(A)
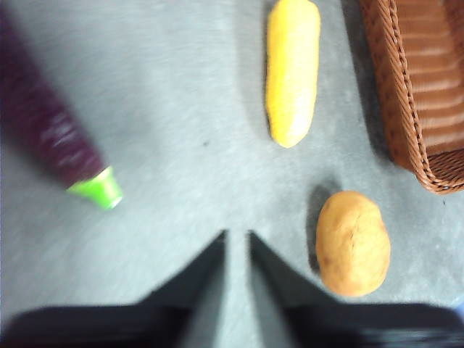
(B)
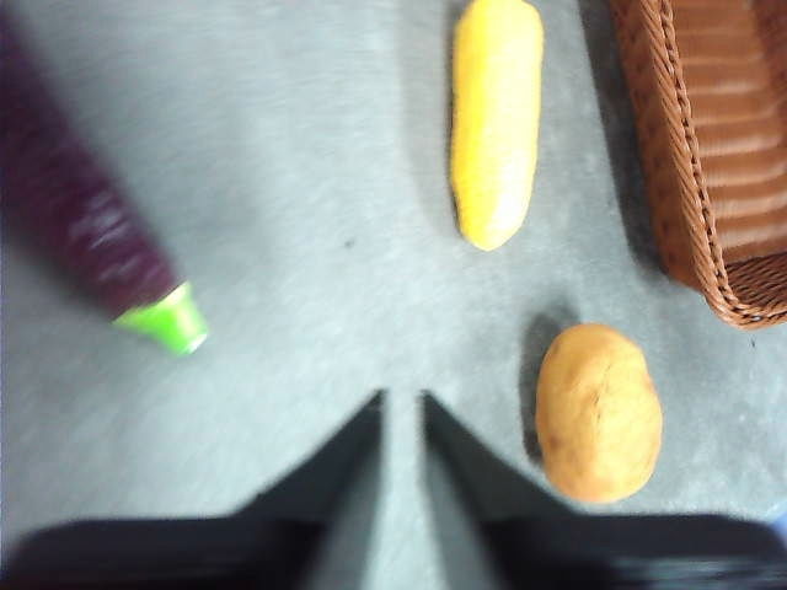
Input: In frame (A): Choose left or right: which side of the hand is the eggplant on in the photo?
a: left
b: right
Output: a: left
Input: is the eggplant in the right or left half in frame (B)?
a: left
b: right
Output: a: left
